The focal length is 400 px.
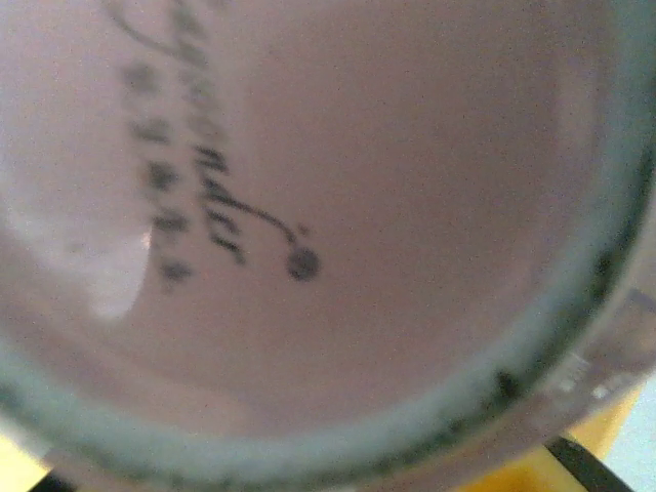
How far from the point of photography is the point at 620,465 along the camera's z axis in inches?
5.17

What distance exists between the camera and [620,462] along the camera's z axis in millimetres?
131
